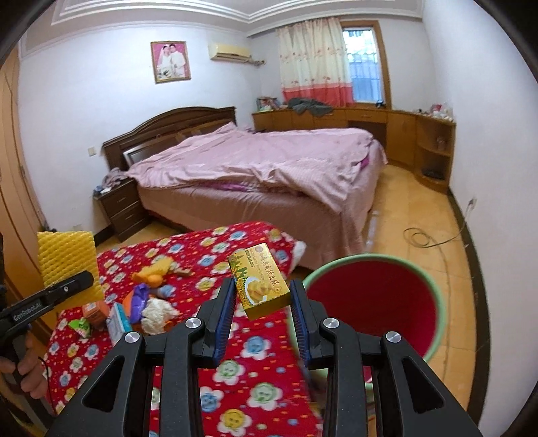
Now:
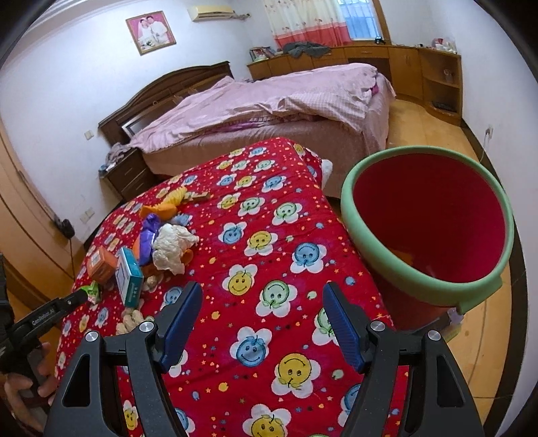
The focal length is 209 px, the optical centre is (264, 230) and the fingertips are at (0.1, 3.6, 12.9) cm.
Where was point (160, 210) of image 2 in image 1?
[150, 281]
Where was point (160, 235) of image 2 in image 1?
[149, 307]
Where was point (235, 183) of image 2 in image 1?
[213, 266]
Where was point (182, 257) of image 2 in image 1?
[165, 326]
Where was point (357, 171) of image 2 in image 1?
[320, 272]
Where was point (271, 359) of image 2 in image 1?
[220, 409]
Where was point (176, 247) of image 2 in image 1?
[161, 320]
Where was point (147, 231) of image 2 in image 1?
[138, 297]
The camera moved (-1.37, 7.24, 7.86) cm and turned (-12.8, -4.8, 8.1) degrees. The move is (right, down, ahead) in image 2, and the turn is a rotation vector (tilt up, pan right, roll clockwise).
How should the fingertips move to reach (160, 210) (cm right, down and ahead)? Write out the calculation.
Same point in image 1: (150, 281)
Lens distortion: too large to triangulate
Estimated depth ≈ 28.9 cm
Right of the camera ≈ -15.8 cm
Down from the camera ≈ -3.1 cm
From the fingertips = (right, down, depth) − fingertips = (-15.8, -3.1, 28.9) − (0.1, 3.6, 12.9) = (-15.9, -6.7, 16.0) cm
If I closed now, would that point be between the fingertips? no
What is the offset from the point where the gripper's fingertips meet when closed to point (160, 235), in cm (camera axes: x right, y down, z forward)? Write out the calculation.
Same point in image 1: (149, 307)
Lens distortion: too large to triangulate
Estimated depth ≈ 23.2 cm
Right of the camera ≈ -12.7 cm
Down from the camera ≈ 0.6 cm
From the fingertips = (right, down, depth) − fingertips = (-12.7, 0.6, 23.2) − (0.1, 3.6, 12.9) = (-12.8, -3.0, 10.3) cm
If I closed now, would that point be between the fingertips? no
